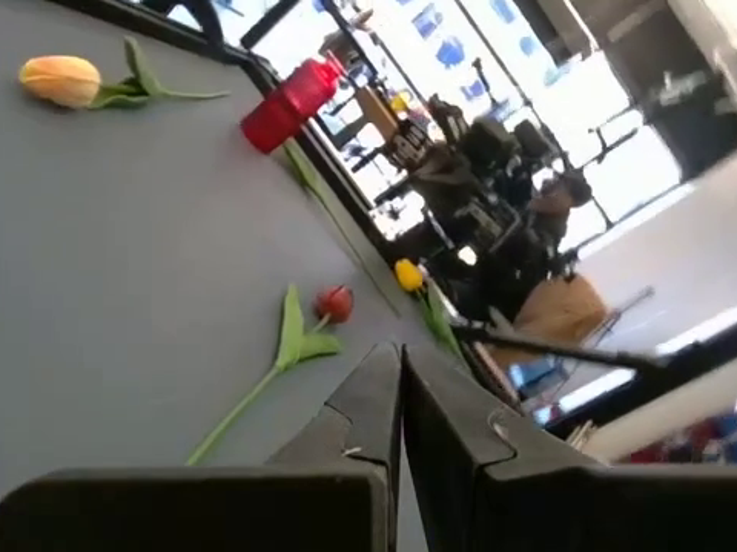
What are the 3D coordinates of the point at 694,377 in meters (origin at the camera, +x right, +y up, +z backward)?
(0.453, -0.142, -0.699)

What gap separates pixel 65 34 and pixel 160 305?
0.807 feet

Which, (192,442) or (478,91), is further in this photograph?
(478,91)

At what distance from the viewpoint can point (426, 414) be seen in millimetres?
81

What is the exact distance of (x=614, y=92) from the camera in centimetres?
461.6

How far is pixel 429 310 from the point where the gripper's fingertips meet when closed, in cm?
62.6

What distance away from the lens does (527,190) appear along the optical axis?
24.10 inches

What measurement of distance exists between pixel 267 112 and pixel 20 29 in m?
0.26

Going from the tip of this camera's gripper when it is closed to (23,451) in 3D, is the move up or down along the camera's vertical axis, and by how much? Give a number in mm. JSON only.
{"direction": "down", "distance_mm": 48}

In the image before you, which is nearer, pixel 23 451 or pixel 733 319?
pixel 23 451

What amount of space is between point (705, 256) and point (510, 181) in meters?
4.72

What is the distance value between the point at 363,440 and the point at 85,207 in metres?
0.29

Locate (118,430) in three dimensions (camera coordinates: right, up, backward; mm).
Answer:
(-116, -72, -225)

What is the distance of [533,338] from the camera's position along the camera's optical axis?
2.443ft

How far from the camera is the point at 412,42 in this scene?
428.6cm

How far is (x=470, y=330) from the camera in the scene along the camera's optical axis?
29.67 inches

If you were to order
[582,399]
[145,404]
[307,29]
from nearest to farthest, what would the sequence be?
[145,404], [582,399], [307,29]

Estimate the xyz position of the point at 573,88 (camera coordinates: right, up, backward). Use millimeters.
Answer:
(1869, 1719, -4597)

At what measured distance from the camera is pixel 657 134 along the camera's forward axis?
4.72 m

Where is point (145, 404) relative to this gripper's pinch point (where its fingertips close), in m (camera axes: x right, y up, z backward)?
(-0.119, -0.044, -0.136)

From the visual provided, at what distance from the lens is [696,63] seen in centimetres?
450.1

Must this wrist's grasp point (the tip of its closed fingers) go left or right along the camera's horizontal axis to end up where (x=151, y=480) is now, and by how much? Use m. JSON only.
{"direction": "left", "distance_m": 0.022}

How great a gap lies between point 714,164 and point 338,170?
5.02m

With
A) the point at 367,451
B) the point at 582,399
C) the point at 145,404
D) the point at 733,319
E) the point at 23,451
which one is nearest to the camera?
the point at 367,451

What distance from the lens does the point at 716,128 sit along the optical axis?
15.014ft

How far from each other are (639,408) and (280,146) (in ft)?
2.07

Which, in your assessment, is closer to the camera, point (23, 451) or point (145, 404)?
point (23, 451)
